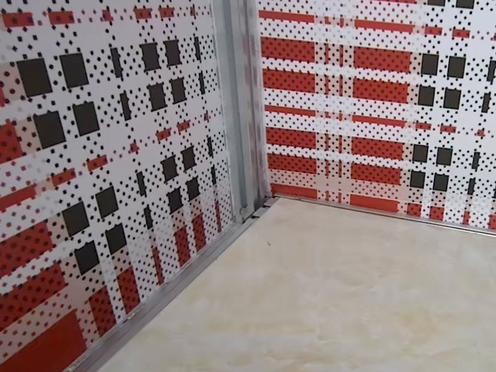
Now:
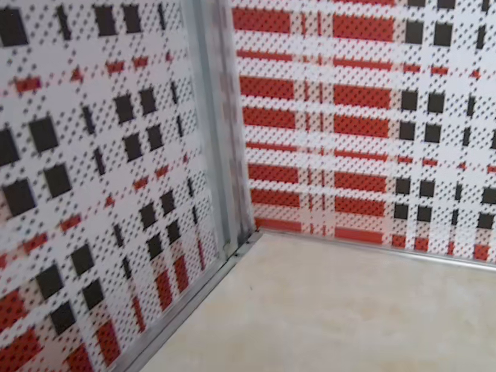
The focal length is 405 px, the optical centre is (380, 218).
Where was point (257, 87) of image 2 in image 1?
[278, 49]
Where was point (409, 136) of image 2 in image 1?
[428, 101]
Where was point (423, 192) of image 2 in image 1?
[441, 160]
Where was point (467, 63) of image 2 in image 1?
[490, 25]
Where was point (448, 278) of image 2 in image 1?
[464, 243]
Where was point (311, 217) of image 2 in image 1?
[327, 184]
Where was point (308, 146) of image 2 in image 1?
[326, 111]
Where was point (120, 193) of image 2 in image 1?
[144, 141]
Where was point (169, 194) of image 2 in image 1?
[189, 150]
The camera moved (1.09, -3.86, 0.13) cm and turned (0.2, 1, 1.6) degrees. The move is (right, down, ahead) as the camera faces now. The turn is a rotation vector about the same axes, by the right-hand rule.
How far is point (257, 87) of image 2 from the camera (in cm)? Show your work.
Same point in image 1: (278, 49)
Lens distortion: small, but non-square pixels can throw off triangulation
Depth by eye ≈ 49.0 cm
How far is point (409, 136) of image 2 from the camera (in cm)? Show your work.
Same point in image 1: (428, 101)
Lens distortion: small, but non-square pixels can throw off triangulation
Depth by eye ≈ 48.4 cm
